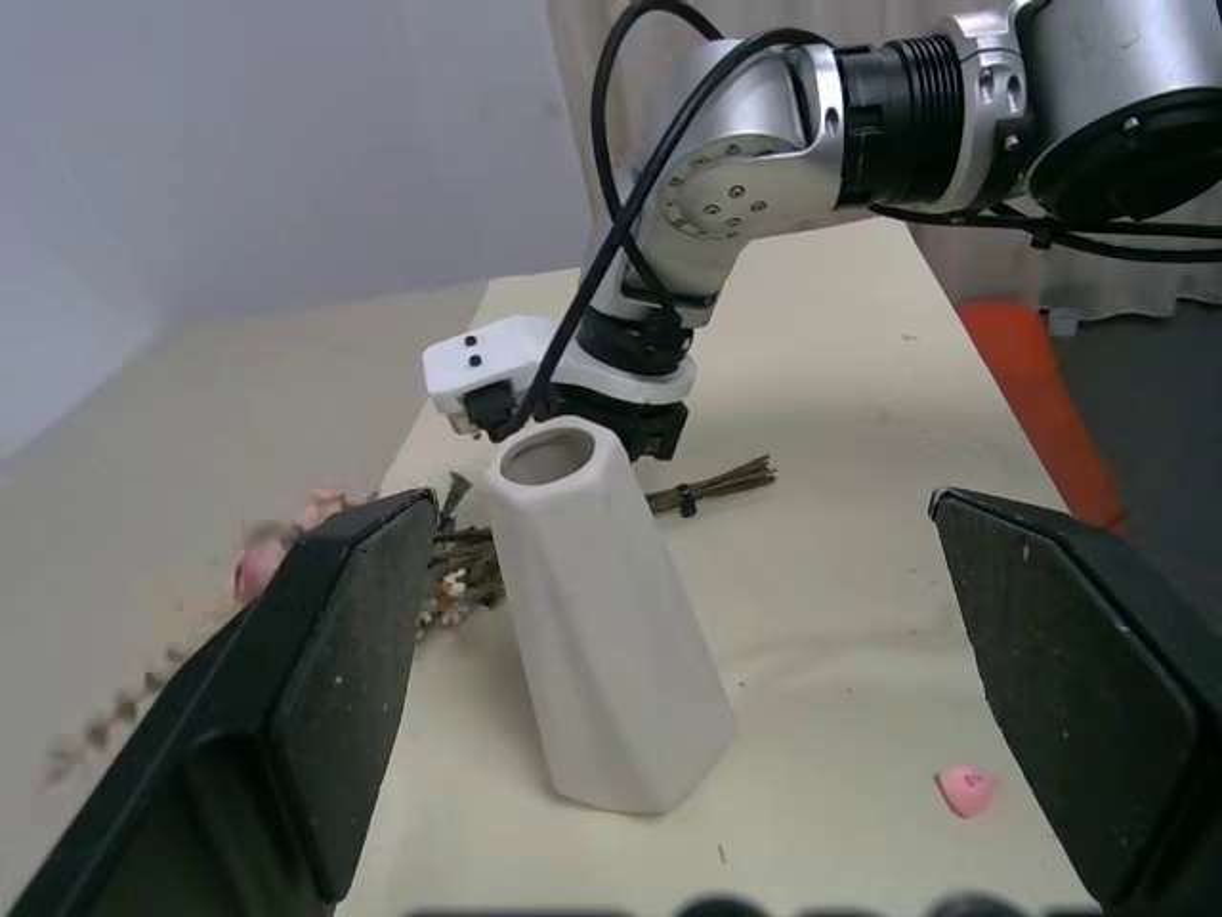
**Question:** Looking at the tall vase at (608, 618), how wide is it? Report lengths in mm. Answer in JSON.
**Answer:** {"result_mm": 64}

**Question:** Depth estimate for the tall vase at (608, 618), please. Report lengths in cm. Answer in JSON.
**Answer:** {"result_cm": 25.4}

